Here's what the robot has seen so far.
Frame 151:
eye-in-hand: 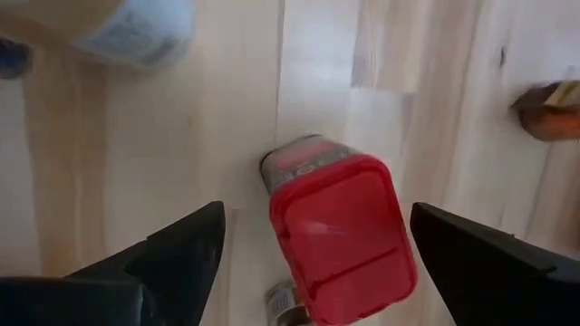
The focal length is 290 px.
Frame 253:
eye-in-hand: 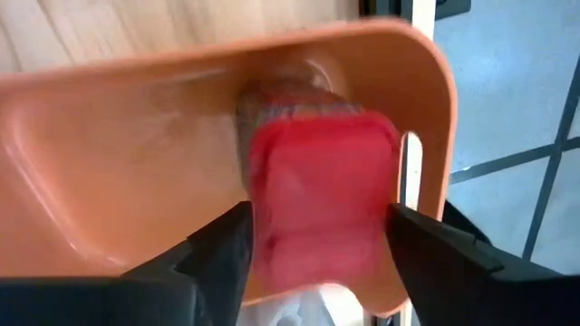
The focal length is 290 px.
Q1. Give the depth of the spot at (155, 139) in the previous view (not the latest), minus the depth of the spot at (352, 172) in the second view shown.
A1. 7.6 cm.

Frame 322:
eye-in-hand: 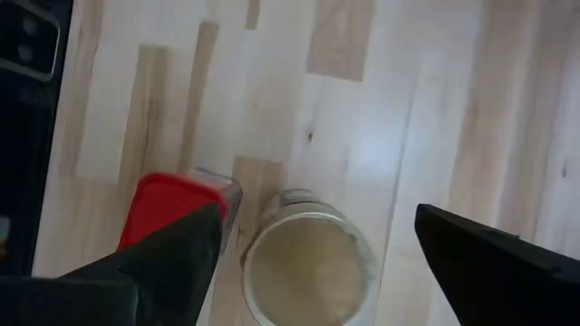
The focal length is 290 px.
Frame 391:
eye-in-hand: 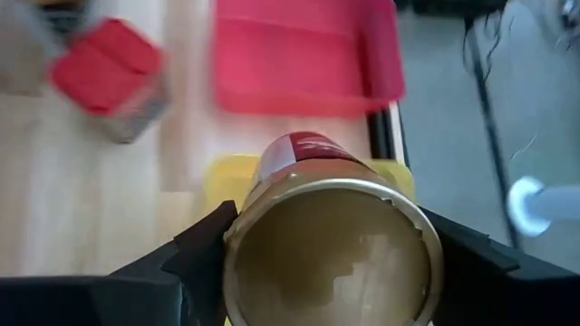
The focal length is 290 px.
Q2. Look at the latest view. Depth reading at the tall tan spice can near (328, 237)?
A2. Approx. 8.1 cm.

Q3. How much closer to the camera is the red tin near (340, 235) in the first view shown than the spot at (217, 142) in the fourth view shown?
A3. 18.4 cm.

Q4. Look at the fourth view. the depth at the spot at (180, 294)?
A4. Approx. 6.2 cm.

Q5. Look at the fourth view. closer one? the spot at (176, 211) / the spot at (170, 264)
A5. The spot at (170, 264).

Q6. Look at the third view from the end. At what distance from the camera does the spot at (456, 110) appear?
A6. Approx. 10.5 cm.

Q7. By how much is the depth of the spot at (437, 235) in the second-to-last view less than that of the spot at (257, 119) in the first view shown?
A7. 8.8 cm.

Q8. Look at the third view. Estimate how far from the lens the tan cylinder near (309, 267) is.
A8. Approx. 12.7 cm.

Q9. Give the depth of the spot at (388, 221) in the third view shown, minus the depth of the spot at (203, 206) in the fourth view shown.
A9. -3.7 cm.

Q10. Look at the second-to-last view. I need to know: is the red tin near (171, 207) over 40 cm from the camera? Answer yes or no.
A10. No.

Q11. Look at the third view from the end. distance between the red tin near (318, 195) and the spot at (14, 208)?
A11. Approx. 16.5 cm.

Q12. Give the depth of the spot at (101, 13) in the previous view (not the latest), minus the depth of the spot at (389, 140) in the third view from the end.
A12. 13.8 cm.

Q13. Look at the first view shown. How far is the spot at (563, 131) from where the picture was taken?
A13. Approx. 18.5 cm.

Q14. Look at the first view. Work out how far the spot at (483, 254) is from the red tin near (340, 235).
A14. Approx. 4.9 cm.

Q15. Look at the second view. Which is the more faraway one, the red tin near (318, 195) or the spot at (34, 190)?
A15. The spot at (34, 190).

